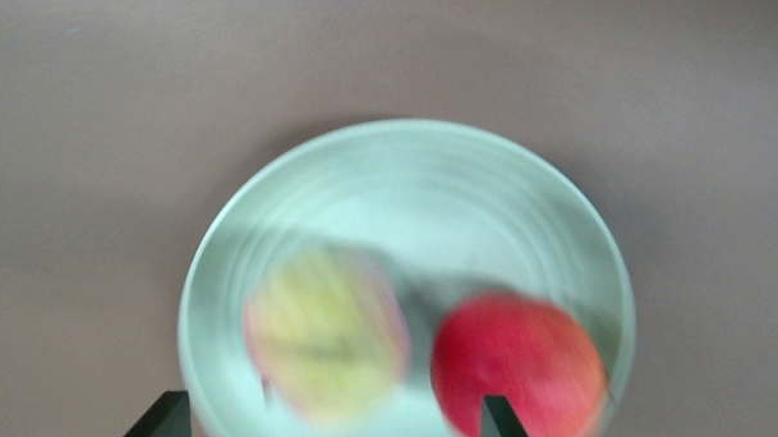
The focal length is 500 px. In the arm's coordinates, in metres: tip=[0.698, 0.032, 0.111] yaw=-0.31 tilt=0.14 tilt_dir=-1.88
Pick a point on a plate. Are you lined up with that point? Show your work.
Plate: pixel (406, 142)
Going straight down, the gripper lands at: (344, 349)
Offset right in the picture ≈ 0.029 m
Offset up in the picture ≈ 0.077 m
Picture right, in the arm's axes = (cos(yaw), sin(yaw)) = (cos(-0.31), sin(-0.31)) = (0.952, -0.305)
Picture up, in the arm's axes = (-sin(yaw), cos(yaw)) = (0.305, 0.952)
Move = offset right * picture right + offset up * picture up = 0.029 * (0.952, -0.305) + 0.077 * (0.305, 0.952) = (0.051, 0.064) m
Goal = tip + move = (0.698, 0.032) + (0.051, 0.064) = (0.749, 0.096) m
Length of the move = sqrt(0.051^2 + 0.064^2) = 0.082 m
Lined up (within 0.02 m)? 0.082 >= 0.02, so no
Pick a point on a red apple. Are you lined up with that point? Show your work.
Red apple: pixel (518, 372)
Going straight down, the gripper lands at: (344, 349)
Offset right in the picture ≈ 0.071 m
Offset up in the picture ≈ -0.013 m
Picture right, in the arm's axes = (cos(yaw), sin(yaw)) = (cos(-0.31), sin(-0.31)) = (0.952, -0.305)
Picture up, in the arm's axes = (-sin(yaw), cos(yaw)) = (0.305, 0.952)
Move = offset right * picture right + offset up * picture up = 0.071 * (0.952, -0.305) + (-0.013) * (0.305, 0.952) = (0.064, -0.034) m
Goal = tip + move = (0.698, 0.032) + (0.064, -0.034) = (0.762, -0.002) m
Length of the move = sqrt(0.064^2 + (-0.034)^2) = 0.072 m
Lined up (within 0.02 m)? 0.072 >= 0.02, so no
